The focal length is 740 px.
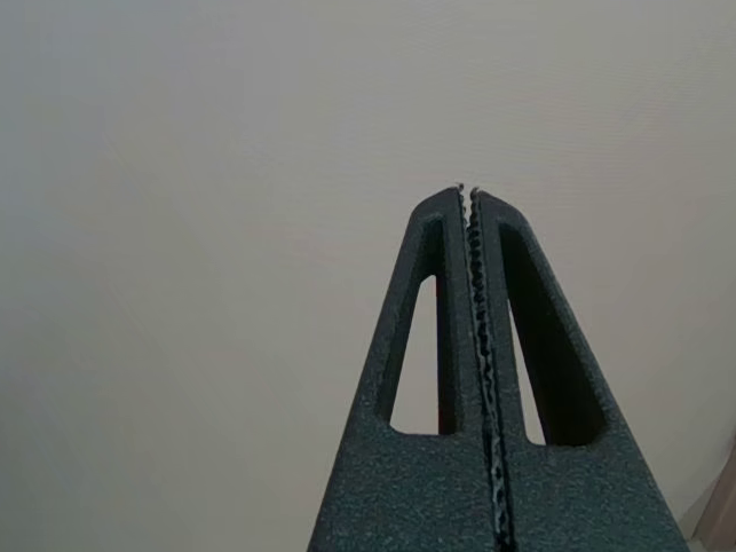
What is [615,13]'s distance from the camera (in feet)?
1.52

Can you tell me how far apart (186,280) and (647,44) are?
0.38 meters

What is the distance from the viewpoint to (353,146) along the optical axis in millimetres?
514

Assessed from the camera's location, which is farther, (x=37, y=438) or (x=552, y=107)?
(x=37, y=438)

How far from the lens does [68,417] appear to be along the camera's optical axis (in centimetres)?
67.2

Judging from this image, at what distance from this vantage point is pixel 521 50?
0.48 metres

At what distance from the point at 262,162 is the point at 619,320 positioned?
1.114 ft

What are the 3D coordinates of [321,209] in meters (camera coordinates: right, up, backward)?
(-0.034, 0.049, -0.547)

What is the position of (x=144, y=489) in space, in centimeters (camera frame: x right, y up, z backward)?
(-22.1, -21.2, -74.6)

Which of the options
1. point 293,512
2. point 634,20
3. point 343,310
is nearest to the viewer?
point 634,20

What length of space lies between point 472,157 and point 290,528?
0.48m

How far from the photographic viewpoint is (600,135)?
20.52 inches

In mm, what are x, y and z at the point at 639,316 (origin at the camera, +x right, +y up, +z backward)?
(238, -36, -640)

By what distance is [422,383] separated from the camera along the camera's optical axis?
667 millimetres

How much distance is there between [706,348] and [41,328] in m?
0.58

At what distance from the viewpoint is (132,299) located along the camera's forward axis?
0.59 meters

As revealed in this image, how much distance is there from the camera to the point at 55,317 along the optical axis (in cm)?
59.5

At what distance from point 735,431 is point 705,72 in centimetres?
43.4

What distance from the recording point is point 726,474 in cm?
81.4

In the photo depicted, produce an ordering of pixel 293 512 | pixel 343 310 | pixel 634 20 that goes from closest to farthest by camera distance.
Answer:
pixel 634 20, pixel 343 310, pixel 293 512
